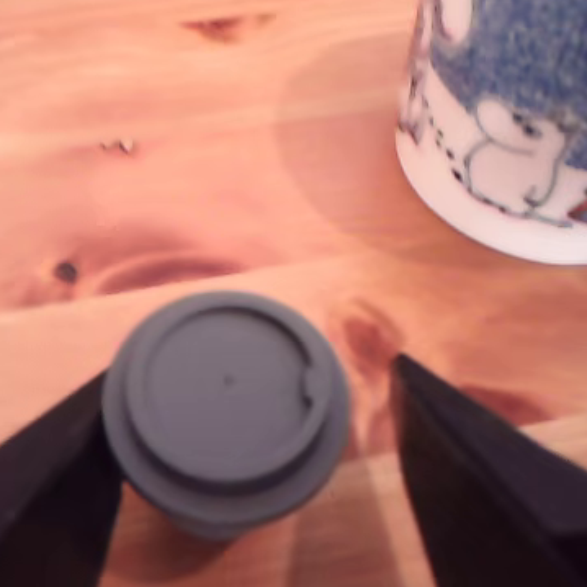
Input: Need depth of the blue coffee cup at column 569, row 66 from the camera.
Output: about 12.9 cm
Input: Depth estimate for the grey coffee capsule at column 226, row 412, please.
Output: about 10.3 cm
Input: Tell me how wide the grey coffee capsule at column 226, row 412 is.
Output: about 3.4 cm
